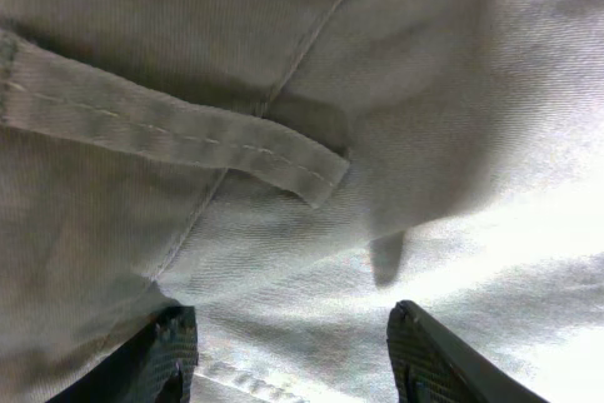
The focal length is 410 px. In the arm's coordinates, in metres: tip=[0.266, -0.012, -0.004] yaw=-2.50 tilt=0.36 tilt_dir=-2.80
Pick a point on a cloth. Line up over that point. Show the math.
Cloth: pixel (478, 70)
Spot straight below the gripper: (276, 290)
Gap right in the image ~ 0.044 m
Gap up in the image ~ 0.053 m
Image right, in the arm's axes = (cos(yaw), sin(yaw)) = (cos(-2.50), sin(-2.50)) = (-0.801, -0.598)
Image up, in the arm's axes = (-sin(yaw), cos(yaw)) = (0.598, -0.801)
Move = gap right * image right + gap up * image up = 0.044 * (-0.801, -0.598) + 0.053 * (0.598, -0.801) = (-0.004, -0.069) m
Goal = tip + move = (0.266, -0.012) + (-0.004, -0.069) = (0.262, -0.081) m
Distance to move = sqrt((-0.004)**2 + (-0.069)**2) = 0.069 m
Lined up to begin with (within 0.02 m)? 0.069 >= 0.02, so no
